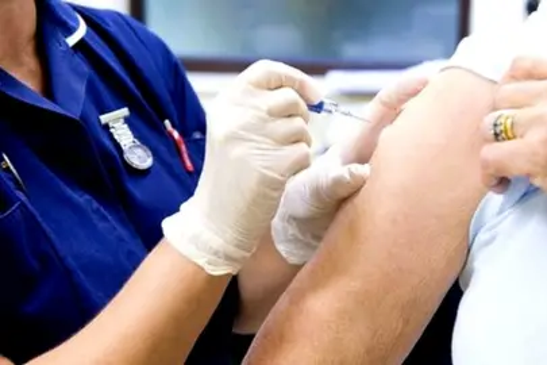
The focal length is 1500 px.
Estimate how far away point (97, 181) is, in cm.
129.2
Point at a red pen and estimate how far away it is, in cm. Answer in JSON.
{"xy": [178, 145], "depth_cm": 139.7}
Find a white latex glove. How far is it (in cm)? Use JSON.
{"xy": [246, 166], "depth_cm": 116.9}
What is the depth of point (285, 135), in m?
1.19
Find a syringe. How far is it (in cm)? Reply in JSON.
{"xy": [332, 110], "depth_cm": 124.3}
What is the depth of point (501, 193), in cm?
113.6
